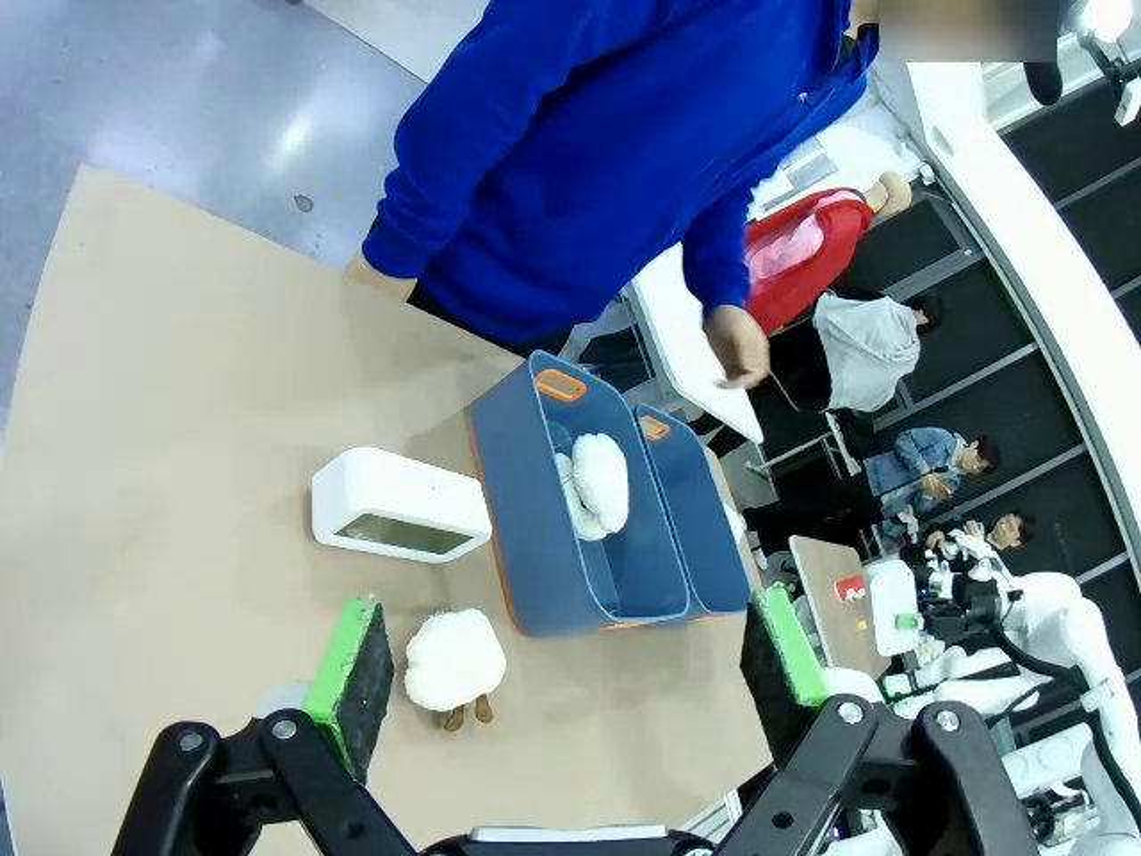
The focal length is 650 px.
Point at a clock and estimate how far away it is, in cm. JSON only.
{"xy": [396, 503], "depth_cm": 42.7}
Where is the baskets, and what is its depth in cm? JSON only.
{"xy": [533, 519], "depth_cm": 57.7}
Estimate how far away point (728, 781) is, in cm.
76.6
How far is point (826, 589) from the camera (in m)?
2.105
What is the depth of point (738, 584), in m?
0.854
